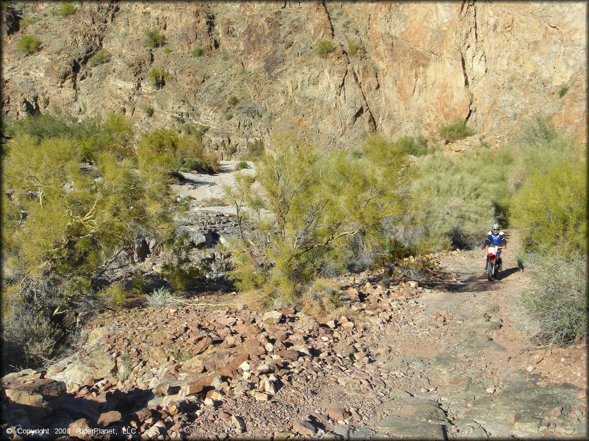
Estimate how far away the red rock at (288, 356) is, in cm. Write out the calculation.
Endpoints: (277, 353), (298, 357)
Physical size ≈ 28.4 cm
Apparent size = √((298 − 277)² + (357 − 353)²) = 21 px
Focal length ≈ 420 px
Distance = focal length × physical size ÷ apparent size = 420 × 28.4 ÷ 21 = 568.0 cm
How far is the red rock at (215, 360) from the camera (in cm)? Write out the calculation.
Endpoints: (204, 368), (231, 353)
Physical size ≈ 39.5 cm
Apparent size = √((231 − 204)² + (368 − 353)²) = 31 px
Distance = focal length × physical size ÷ apparent size = 420 × 39.5 ÷ 31 = 535.2 cm
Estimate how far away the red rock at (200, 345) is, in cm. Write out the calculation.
Endpoints: (192, 355), (210, 337)
Physical size ≈ 36.6 cm
Apparent size = √((210 − 192)² + (355 − 337)²) = 25 px
Distance = focal length × physical size ÷ apparent size = 420 × 36.6 ÷ 25 = 614.9 cm
